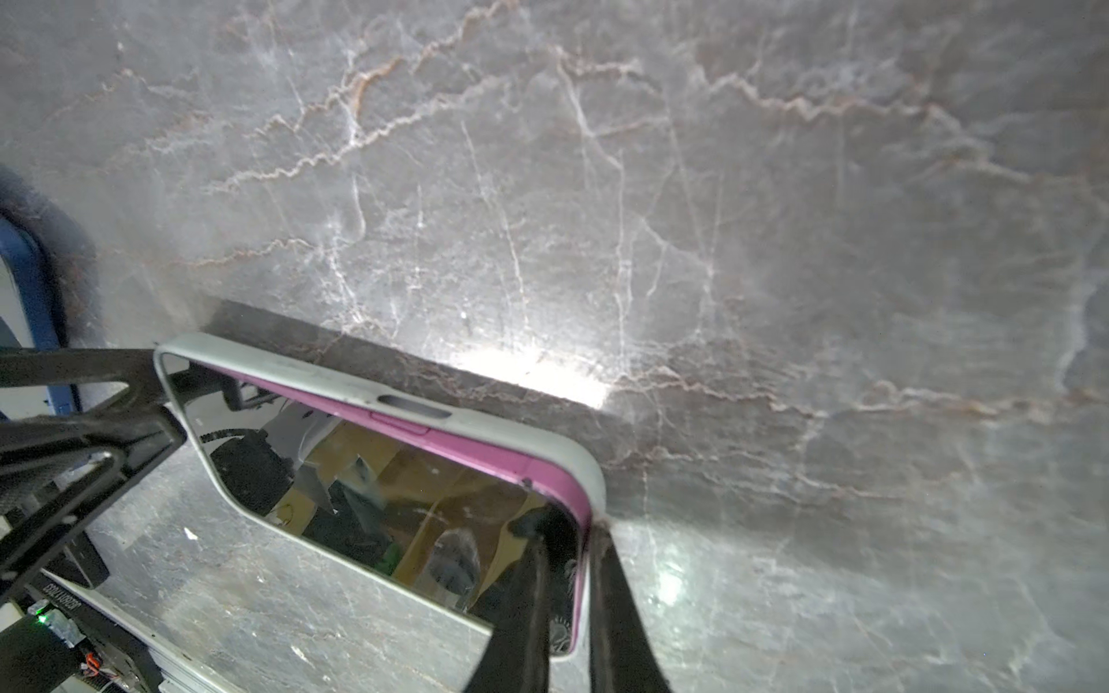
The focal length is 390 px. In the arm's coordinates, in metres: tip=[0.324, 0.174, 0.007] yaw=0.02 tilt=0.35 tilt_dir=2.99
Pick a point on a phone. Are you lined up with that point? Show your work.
Phone: at (410, 484)
Spot straight below the gripper: (582, 509)
Error right in the image ~ -0.048 m
Error up in the image ~ 0.002 m
Image right, in the arm's axes = (cos(yaw), sin(yaw)) = (cos(0.02), sin(0.02)) = (1.000, 0.020)
Image up, in the arm's axes = (-sin(yaw), cos(yaw)) = (-0.020, 1.000)
Move = error right * image right + error up * image up = -0.048 * (1.000, 0.020) + 0.002 * (-0.020, 1.000) = (-0.048, 0.001) m
Goal = tip + move = (0.324, 0.174) + (-0.048, 0.001) = (0.276, 0.175) m
Distance to move = sqrt((-0.048)**2 + 0.001**2) = 0.048 m
Lined up (within 0.02 m)? 0.048 >= 0.02, so no
